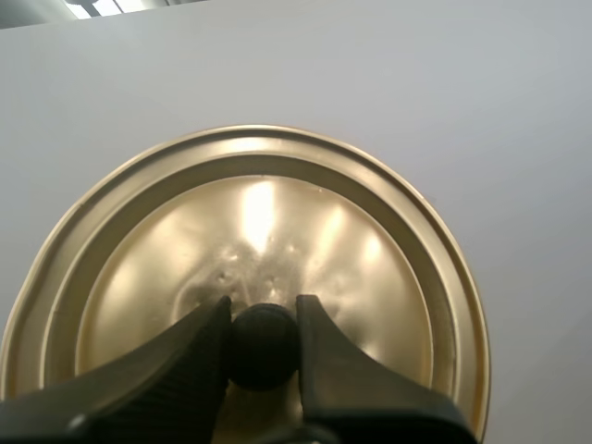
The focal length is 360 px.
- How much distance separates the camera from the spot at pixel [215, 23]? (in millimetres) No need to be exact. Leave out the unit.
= 391
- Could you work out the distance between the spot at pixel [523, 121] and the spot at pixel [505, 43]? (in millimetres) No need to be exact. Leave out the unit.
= 91
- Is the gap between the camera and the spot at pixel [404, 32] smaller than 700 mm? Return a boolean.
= true
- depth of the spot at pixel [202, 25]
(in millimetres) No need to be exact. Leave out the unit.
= 391
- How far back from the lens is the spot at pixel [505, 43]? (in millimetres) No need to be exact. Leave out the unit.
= 402
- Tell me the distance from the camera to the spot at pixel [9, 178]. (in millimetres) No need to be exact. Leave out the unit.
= 373
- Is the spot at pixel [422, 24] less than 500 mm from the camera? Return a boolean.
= true
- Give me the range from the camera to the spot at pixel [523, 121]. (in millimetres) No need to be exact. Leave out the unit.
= 408
